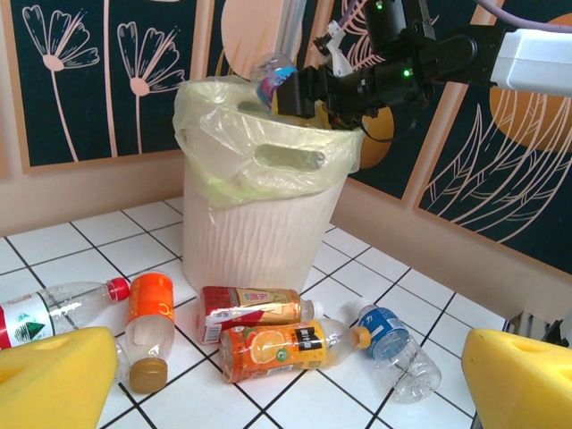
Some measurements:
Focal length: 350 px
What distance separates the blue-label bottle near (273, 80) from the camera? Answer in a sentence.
In this image, the depth of the blue-label bottle near (273, 80) is roughly 50.6cm.
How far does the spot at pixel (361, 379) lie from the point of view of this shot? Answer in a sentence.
The camera is separated from the spot at pixel (361, 379) by 48.0cm.
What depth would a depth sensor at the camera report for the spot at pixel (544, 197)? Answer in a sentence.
From the lens, the spot at pixel (544, 197) is about 65.8cm away.
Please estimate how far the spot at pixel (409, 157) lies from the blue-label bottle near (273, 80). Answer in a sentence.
In the real scene, the spot at pixel (409, 157) and the blue-label bottle near (273, 80) are separated by 42.0cm, point to point.
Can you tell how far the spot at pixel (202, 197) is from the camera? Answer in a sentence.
From where the picture was taken, the spot at pixel (202, 197) is about 47.0cm away.
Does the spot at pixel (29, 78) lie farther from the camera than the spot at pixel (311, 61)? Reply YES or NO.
NO.
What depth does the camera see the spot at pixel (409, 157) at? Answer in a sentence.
In this image, the depth of the spot at pixel (409, 157) is roughly 79.5cm.
